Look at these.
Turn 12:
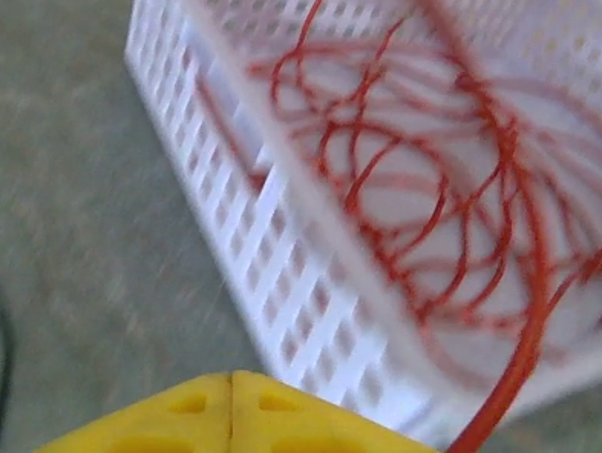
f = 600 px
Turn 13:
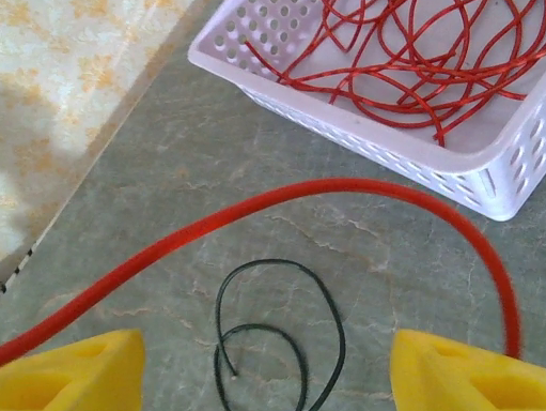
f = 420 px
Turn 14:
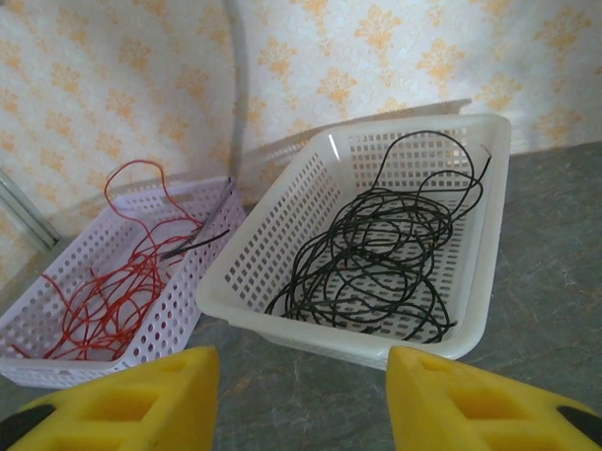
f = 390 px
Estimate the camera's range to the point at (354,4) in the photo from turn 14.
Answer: It's roughly 0.48 m from the lens.
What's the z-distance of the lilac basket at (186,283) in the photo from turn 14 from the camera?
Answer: The depth is 0.48 m.
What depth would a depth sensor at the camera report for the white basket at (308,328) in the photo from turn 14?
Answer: Depth: 0.30 m.
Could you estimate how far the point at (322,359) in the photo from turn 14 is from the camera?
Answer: I'd say 0.40 m.
